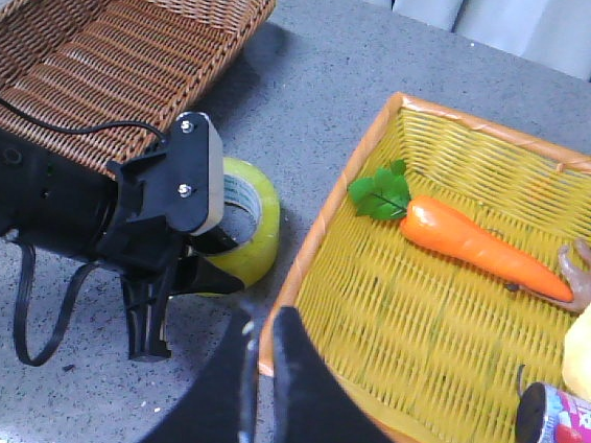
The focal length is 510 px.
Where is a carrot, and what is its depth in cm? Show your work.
Position in the image: (434, 226)
Edges: (365, 179), (570, 290)
Apparent span = √((570 - 365)² + (290 - 179)²) = 233 px
Real span ≈ 17.8 cm
Distance from the camera = focal length · real span / apparent span = 510 · 17.8 / 233 = 39.0 cm
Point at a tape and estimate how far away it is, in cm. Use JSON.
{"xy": [249, 189], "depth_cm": 42.9}
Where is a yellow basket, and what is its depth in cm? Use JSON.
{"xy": [422, 335], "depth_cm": 40.3}
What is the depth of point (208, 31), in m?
0.591
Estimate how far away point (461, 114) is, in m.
0.450
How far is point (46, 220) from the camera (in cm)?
27.1
